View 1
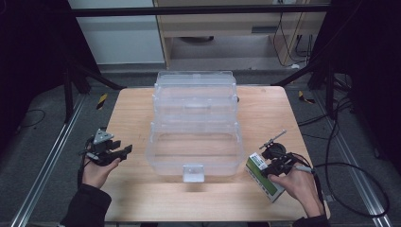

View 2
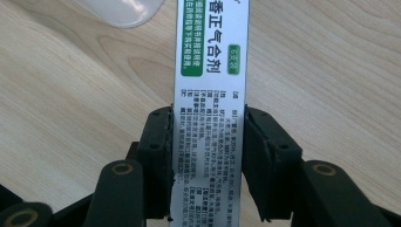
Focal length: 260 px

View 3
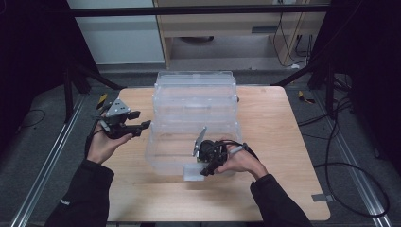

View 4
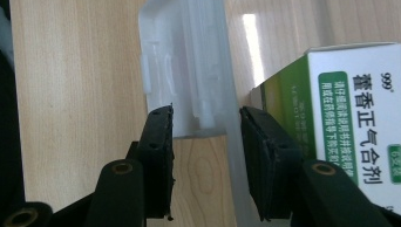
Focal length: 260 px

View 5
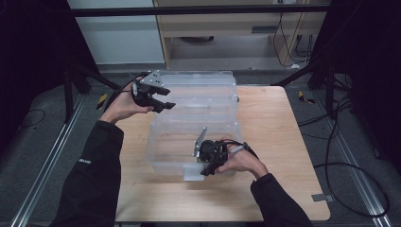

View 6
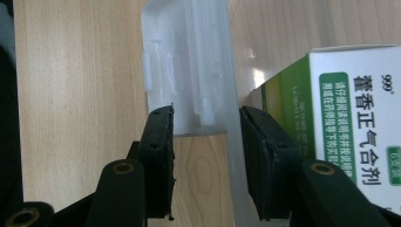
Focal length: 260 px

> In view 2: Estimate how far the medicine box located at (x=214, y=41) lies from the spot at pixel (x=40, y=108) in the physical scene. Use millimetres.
156 mm
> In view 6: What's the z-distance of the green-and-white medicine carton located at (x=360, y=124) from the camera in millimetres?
81 mm
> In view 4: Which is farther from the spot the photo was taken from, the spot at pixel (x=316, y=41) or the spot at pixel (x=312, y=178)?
The spot at pixel (x=316, y=41)
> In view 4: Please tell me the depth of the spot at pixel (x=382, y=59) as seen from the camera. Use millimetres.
81 mm
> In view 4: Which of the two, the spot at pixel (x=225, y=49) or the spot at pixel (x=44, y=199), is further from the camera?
The spot at pixel (x=44, y=199)
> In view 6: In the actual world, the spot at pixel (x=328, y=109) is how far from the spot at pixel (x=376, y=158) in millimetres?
20 mm
